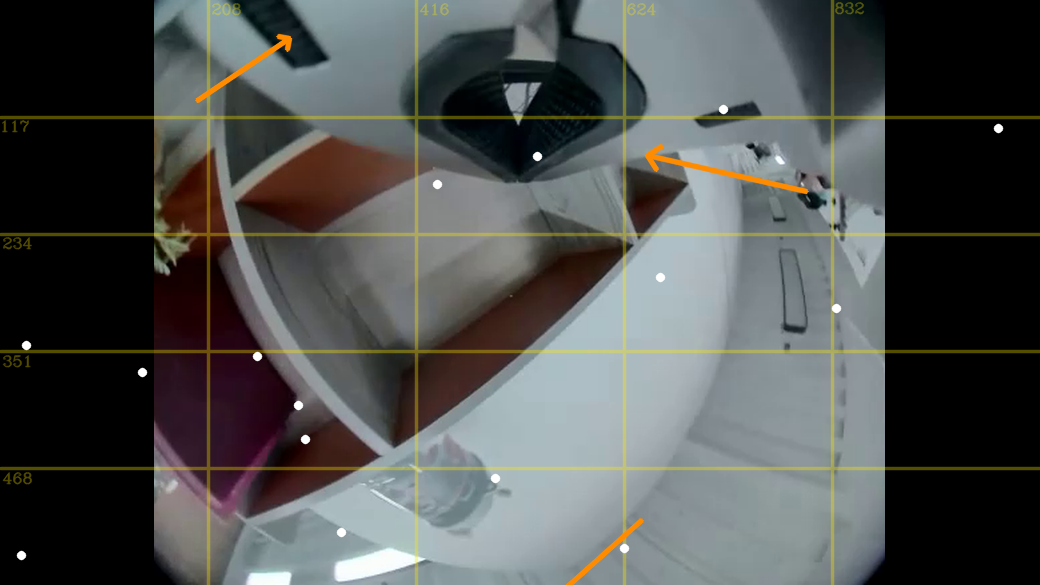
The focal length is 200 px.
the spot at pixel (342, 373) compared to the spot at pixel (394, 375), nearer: The spot at pixel (342, 373)
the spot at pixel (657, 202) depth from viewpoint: 12.9 inches
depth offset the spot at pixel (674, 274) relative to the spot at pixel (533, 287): 11.5 inches
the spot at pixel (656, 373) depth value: 21.0 inches
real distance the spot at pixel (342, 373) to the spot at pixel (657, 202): 20.3 inches
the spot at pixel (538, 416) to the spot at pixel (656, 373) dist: 17.2 inches
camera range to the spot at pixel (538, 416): 13.0 inches
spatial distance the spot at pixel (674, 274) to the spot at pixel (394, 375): 29.5 inches
